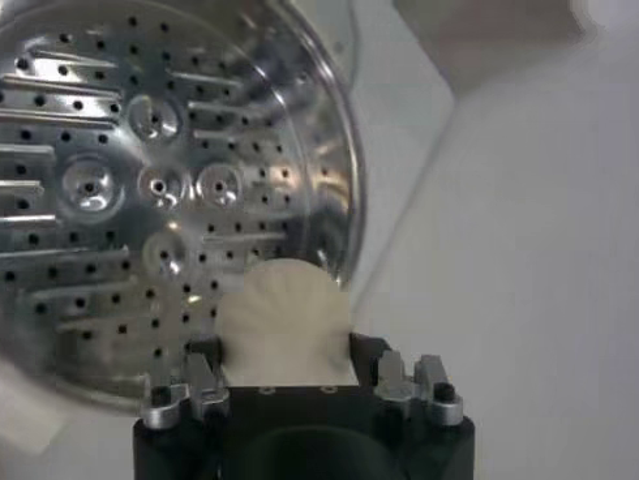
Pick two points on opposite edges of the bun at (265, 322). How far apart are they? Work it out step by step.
Actual size ≈ 7.1 cm
Edges: (215, 322), (350, 322)
Apparent size = 350 − 215 = 135 px
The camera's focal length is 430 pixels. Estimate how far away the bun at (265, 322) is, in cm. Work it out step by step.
Depth = focal length × actual size ÷ apparent size = 430 × 7.1 ÷ 135 = 22.6 cm
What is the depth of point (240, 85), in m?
0.363
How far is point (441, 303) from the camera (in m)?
0.540
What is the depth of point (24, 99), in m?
0.284
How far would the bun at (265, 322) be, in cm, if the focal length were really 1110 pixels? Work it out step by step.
Depth = focal length × actual size ÷ apparent size = 1110 × 7.1 ÷ 135 = 58.4 cm
